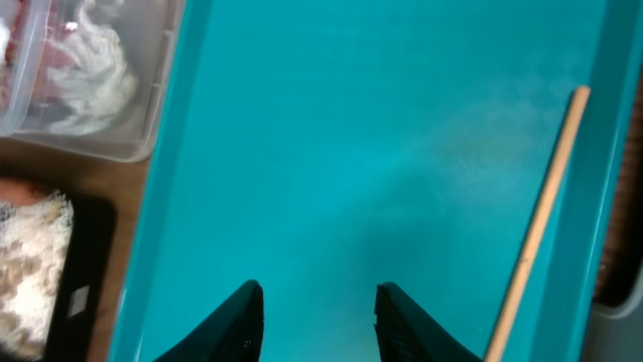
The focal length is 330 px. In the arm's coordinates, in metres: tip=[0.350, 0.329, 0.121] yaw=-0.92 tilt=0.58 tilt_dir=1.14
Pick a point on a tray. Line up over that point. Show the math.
Tray: at (365, 114)
Where the gripper would land: (375, 246)
Gap right in the image ≈ -0.006 m
Gap up in the image ≈ 0.089 m
Image right, in the arm's axes = (cos(yaw), sin(yaw)) = (cos(-0.92), sin(-0.92)) = (0.606, -0.796)
Image up, in the arm's axes = (-sin(yaw), cos(yaw)) = (0.796, 0.606)
Move = gap right × image right + gap up × image up = -0.006 × (0.606, -0.796) + 0.089 × (0.796, 0.606) = (0.067, 0.059) m
Goal = tip + move = (0.350, 0.329) + (0.067, 0.059) = (0.417, 0.388) m
Distance to move = √(0.067² + 0.059²) = 0.089 m
Lined up before the move (within 0.02 m)? 0.089 ≥ 0.02, so no
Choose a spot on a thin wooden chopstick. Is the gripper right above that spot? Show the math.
Thin wooden chopstick: at (581, 94)
Where the gripper would land: (375, 246)
Gap right in the image ≈ 0.115 m
Gap up in the image ≈ 0.088 m
Image right, in the arm's axes = (cos(yaw), sin(yaw)) = (cos(-0.92), sin(-0.92)) = (0.606, -0.796)
Image up, in the arm's axes = (-sin(yaw), cos(yaw)) = (0.796, 0.606)
Move = gap right × image right + gap up × image up = 0.115 × (0.606, -0.796) + 0.088 × (0.796, 0.606) = (0.140, -0.038) m
Goal = tip + move = (0.350, 0.329) + (0.140, -0.038) = (0.490, 0.291) m
Distance to move = √(0.140² + (-0.038)²) = 0.145 m
Lined up (within 0.02 m)? 0.145 ≥ 0.02, so no
